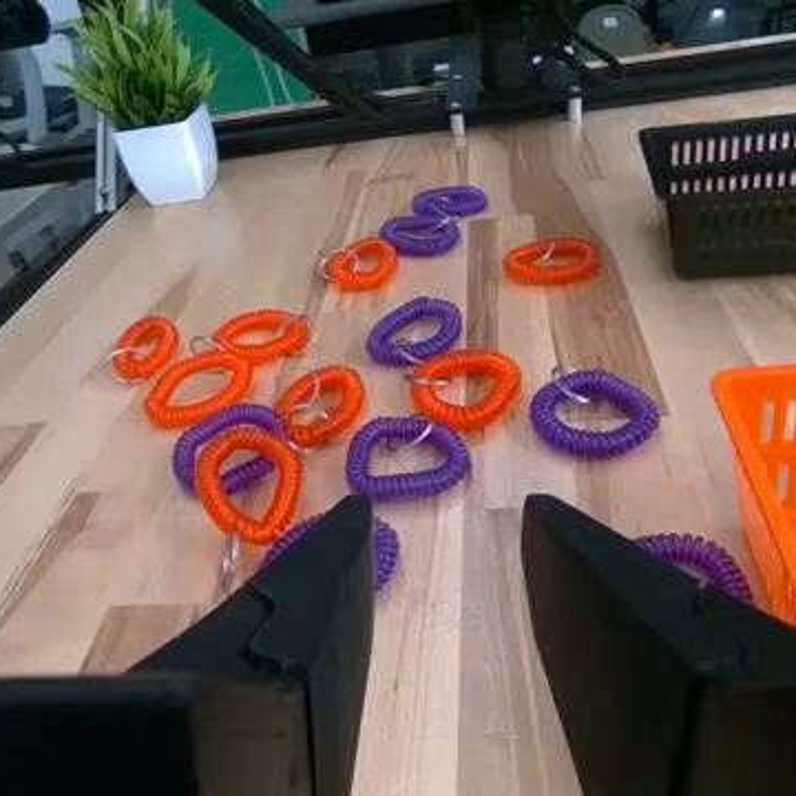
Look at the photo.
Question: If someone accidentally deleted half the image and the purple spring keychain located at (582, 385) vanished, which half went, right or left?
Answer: Right.

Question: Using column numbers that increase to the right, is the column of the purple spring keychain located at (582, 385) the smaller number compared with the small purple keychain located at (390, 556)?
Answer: No.

